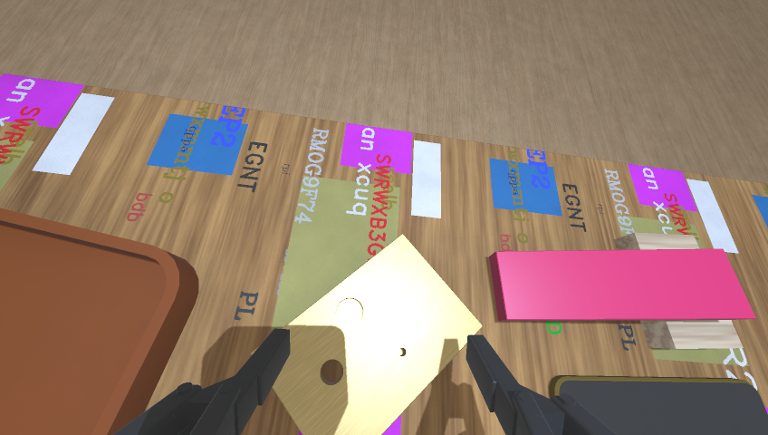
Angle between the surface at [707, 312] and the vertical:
81 deg
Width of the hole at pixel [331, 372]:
0.5 inches
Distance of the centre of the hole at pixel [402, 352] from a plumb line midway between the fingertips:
0.7 inches
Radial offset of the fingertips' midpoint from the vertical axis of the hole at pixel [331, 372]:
1.1 inches
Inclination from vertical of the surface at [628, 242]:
0 deg
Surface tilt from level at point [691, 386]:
1 deg
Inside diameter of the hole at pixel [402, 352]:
0.2 inches
